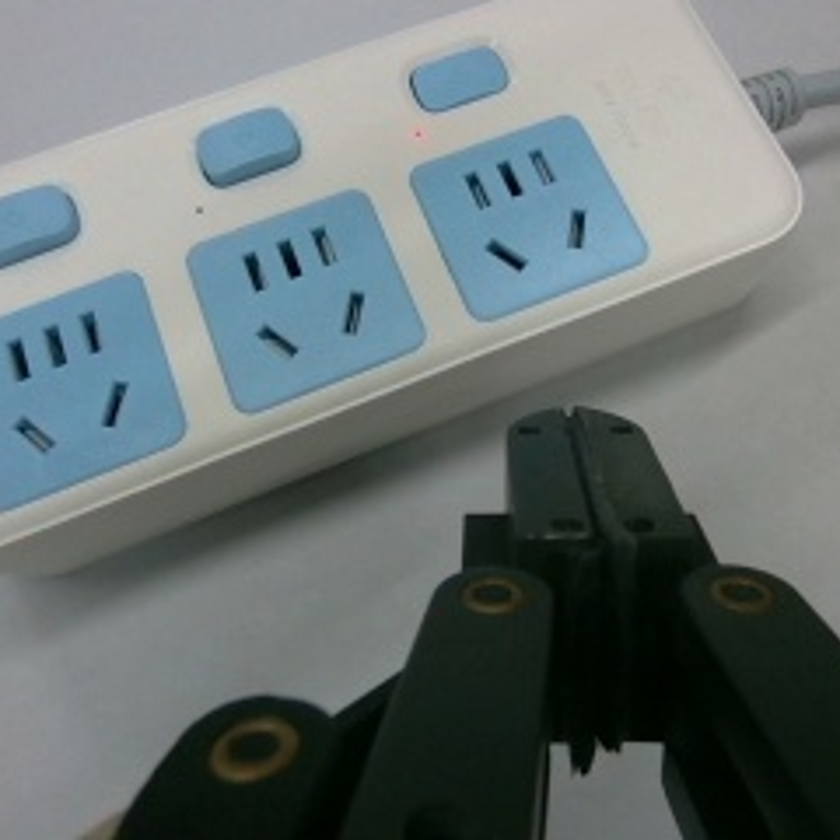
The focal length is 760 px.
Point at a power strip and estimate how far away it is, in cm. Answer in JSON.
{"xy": [176, 309], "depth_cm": 13.1}
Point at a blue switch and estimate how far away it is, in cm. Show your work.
Pixel: (463, 78)
Opposite edges: (415, 93), (501, 65)
Size in the image = sqrt((501 - 415)**2 + (93 - 65)**2) = 90 px
Physical size ~ 1.8 cm
Distance from the camera = focal length * physical size / size in the image = 760 * 1.8 / 90 = 15.2 cm
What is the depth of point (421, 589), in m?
0.15
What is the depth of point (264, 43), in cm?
18.4
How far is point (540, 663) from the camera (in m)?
0.06
